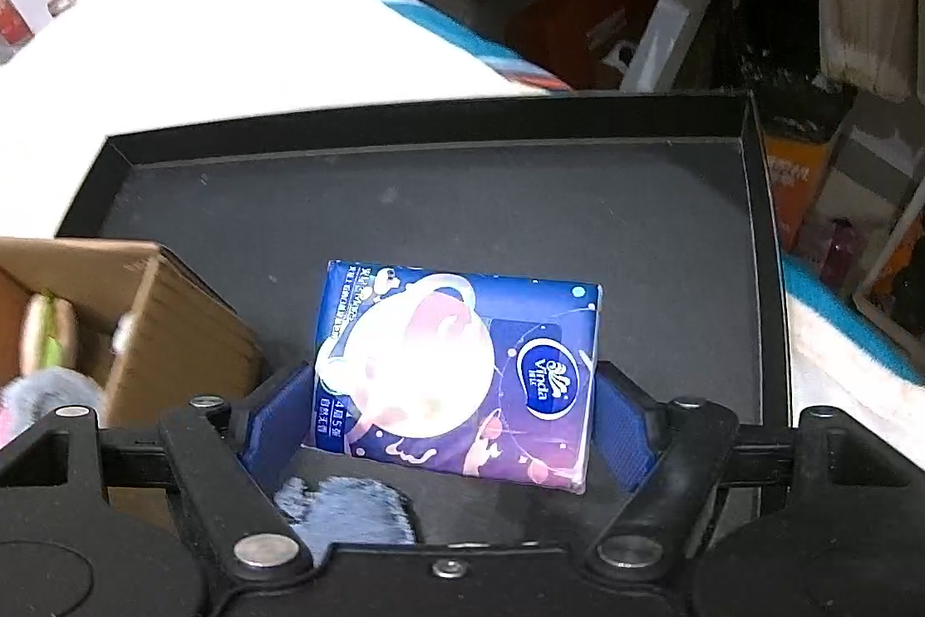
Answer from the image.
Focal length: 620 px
**Question:** From the middle of the image, which direction, left or right, should a sideways sweep go so that it reaches the border having never met the box at <191, 347>?
**Answer:** Right.

**Question:** To spot the tray at <643, 197> near the end of an edge-to-edge sweep of the photo, should the sweep begin at the right or left edge?
**Answer:** Left.

